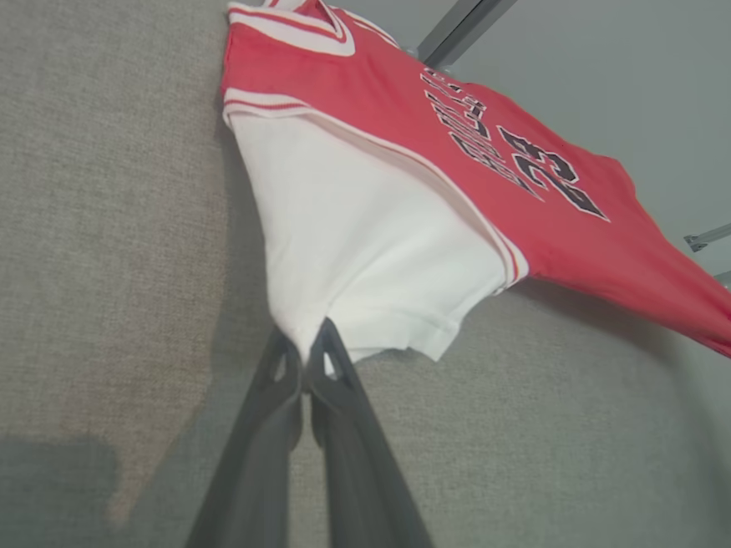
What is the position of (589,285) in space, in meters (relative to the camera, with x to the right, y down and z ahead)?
(0.125, 0.006, 0.250)

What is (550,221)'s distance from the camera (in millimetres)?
249

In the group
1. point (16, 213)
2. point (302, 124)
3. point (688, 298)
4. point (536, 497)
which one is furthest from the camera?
point (688, 298)

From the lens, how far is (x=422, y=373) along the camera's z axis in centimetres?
18.6

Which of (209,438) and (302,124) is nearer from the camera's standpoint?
(209,438)

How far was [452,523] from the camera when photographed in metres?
0.170

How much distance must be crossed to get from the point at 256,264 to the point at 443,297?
73 mm

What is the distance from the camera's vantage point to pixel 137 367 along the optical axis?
118 millimetres

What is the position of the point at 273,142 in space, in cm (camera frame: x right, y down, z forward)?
(-3.6, -5.1, 15.7)

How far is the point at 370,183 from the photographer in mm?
168

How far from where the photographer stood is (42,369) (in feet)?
0.339

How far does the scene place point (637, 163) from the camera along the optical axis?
88.4 cm

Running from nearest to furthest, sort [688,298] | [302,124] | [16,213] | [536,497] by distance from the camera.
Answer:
[16,213] → [302,124] → [536,497] → [688,298]

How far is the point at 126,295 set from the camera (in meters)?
0.123

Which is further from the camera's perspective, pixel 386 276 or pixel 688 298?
pixel 688 298

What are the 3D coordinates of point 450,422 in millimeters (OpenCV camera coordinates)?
(36, 64, 186)

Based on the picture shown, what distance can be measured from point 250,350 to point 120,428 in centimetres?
4.6

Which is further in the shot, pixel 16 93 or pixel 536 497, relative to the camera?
pixel 536 497

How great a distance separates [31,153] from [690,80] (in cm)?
88.2

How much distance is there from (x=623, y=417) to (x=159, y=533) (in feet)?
0.909

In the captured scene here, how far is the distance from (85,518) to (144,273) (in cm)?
7.1

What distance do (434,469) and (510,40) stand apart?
0.633m

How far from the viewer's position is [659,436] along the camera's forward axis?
30.1cm
